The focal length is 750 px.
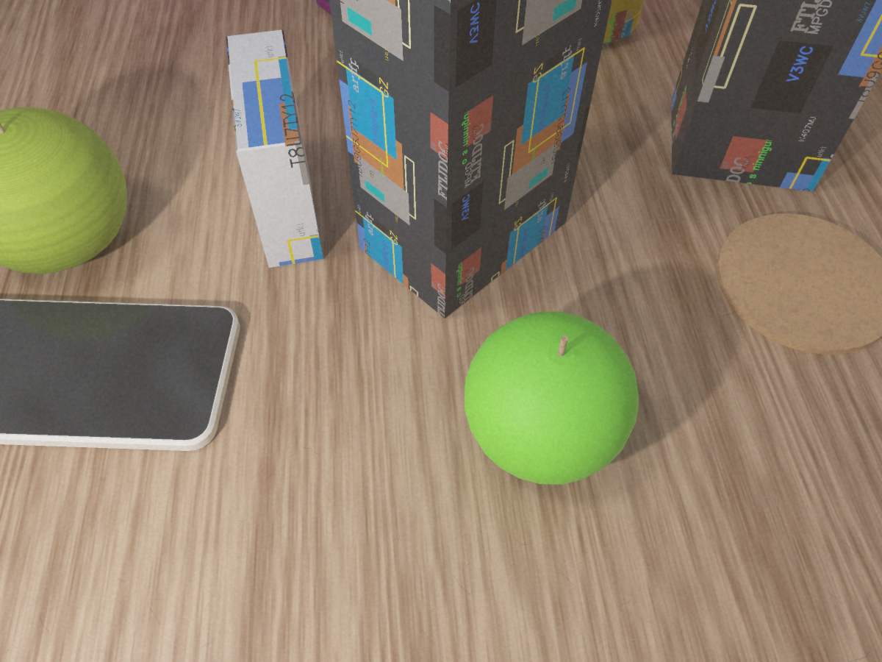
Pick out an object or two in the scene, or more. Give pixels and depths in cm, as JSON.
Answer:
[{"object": "box", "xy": [272, 147], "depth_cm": 32.7}]

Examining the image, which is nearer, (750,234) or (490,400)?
(490,400)

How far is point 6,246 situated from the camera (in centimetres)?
34.1

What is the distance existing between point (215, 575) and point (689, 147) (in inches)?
12.65

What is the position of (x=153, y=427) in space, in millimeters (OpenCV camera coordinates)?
(-125, 42, 328)

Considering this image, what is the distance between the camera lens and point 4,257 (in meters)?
0.348

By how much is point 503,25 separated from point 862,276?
243 mm

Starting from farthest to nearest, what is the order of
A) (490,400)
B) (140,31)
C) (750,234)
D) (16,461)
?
1. (140,31)
2. (750,234)
3. (16,461)
4. (490,400)

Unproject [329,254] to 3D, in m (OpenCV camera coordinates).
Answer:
(-0.059, -0.040, 0.396)

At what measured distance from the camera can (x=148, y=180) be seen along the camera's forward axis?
0.426m

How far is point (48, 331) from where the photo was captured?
35.6 centimetres

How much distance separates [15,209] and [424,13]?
208mm

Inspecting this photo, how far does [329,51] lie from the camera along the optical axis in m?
0.495

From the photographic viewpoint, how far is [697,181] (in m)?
0.429

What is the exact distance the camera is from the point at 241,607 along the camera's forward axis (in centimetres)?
29.3

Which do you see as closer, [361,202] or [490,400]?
[490,400]

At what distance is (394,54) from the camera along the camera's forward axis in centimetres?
27.2

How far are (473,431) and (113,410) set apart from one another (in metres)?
0.161
